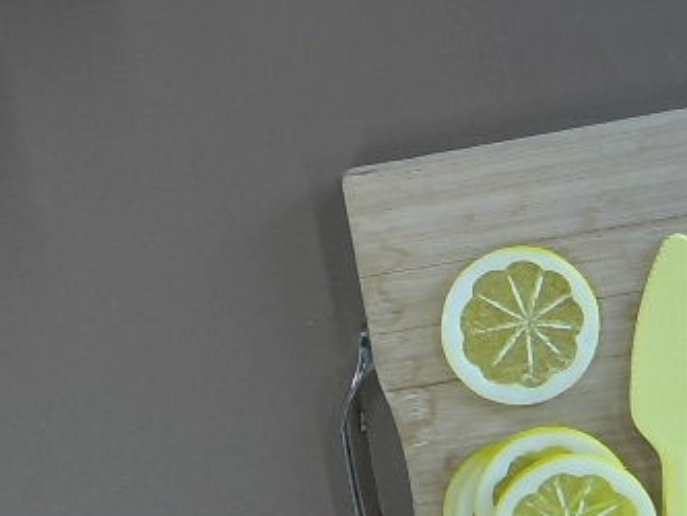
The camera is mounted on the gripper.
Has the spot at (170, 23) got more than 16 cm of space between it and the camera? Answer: Yes.
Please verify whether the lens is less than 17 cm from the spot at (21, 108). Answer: No.
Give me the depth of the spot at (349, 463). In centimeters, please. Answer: 37.1 cm.
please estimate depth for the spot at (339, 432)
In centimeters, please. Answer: 37.1 cm, roughly.
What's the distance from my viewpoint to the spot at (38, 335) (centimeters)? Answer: Around 37.2 cm.
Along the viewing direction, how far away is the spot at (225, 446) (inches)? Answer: Approximately 14.7 in.
